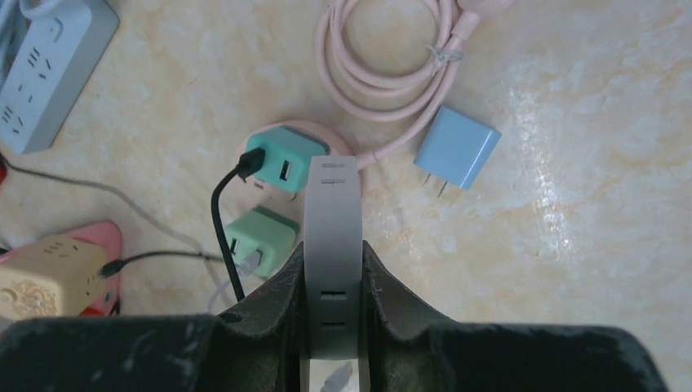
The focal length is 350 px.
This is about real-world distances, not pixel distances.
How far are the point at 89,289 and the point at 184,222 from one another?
0.10m

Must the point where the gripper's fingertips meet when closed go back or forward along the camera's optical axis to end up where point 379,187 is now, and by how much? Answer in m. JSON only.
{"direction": "forward", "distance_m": 0.126}

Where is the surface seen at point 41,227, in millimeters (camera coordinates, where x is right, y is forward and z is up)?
(-349, 398, -33)

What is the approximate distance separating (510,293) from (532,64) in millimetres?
166

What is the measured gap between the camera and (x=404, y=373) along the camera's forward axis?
0.164ft

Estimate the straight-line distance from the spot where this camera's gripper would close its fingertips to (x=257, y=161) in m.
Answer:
0.08

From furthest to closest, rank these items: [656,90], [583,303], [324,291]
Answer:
[583,303], [656,90], [324,291]

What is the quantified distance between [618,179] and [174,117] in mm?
344

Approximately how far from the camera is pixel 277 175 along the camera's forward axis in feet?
0.70

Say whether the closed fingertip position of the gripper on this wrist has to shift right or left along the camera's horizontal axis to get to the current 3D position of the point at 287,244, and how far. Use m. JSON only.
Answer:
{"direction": "left", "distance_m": 0.038}

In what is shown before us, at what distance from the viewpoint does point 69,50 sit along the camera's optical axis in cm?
28.4

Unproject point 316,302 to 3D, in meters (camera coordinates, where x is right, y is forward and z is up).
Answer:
(-0.010, 0.112, -0.033)

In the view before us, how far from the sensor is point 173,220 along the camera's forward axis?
34.2cm

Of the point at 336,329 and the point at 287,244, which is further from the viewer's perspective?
the point at 287,244

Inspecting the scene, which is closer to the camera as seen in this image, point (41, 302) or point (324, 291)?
point (324, 291)

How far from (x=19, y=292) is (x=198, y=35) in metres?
0.26

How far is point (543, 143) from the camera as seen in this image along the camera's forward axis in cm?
23.5

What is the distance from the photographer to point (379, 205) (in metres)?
0.28

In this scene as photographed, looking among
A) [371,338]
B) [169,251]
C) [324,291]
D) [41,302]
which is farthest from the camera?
[169,251]

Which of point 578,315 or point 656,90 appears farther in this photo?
point 578,315

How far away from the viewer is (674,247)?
0.759 ft

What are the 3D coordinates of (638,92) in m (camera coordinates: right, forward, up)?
(0.179, 0.213, 0.065)

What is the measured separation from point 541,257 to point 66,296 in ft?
1.25

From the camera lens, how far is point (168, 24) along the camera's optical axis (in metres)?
0.28

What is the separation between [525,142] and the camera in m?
0.24

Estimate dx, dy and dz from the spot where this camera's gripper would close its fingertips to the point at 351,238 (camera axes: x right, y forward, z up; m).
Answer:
(0.005, -0.041, 0.008)

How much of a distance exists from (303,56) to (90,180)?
262 mm
